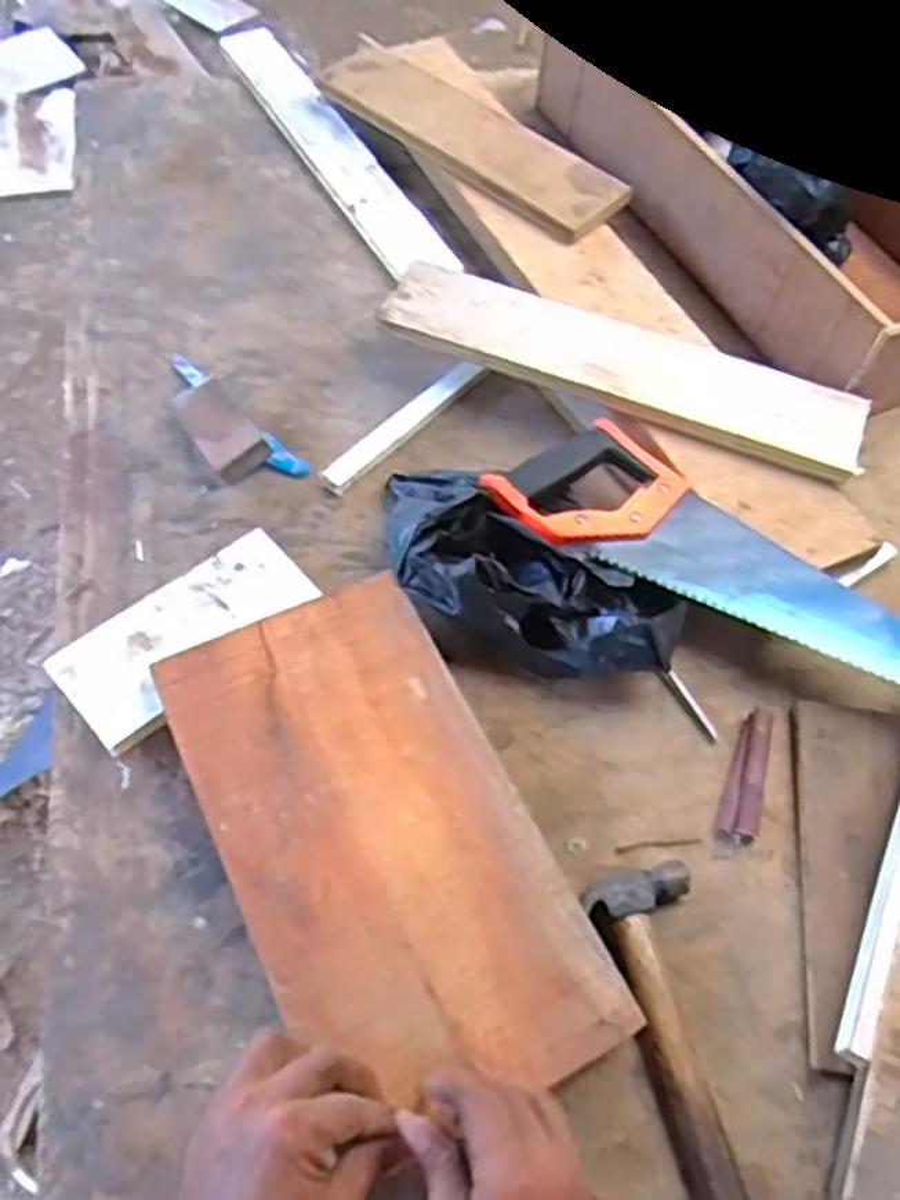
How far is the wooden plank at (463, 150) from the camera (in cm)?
99.2
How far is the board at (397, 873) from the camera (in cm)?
61.1
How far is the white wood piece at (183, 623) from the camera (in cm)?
70.9
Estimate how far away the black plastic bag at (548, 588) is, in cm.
73.2
